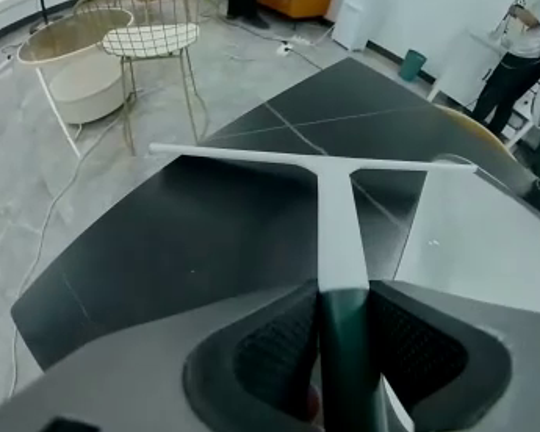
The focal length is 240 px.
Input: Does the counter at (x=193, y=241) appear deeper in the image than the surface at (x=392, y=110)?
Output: Nope
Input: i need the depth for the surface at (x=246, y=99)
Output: About 135.3 centimeters.
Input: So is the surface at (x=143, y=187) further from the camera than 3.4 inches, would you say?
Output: Yep
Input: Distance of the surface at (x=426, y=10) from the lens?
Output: I'd estimate 138.5 centimeters.
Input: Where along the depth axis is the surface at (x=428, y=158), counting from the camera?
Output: About 22.4 centimeters.
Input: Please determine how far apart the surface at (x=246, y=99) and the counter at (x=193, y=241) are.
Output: approx 139.2 centimeters
